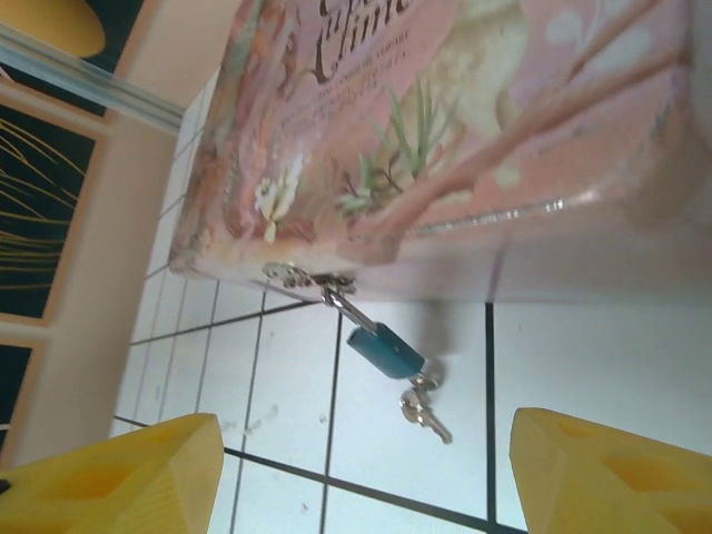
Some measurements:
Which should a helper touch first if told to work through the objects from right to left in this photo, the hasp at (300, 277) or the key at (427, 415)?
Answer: the key
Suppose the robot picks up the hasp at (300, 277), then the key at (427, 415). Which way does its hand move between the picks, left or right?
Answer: right
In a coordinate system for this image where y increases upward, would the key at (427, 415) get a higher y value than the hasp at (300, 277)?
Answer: no
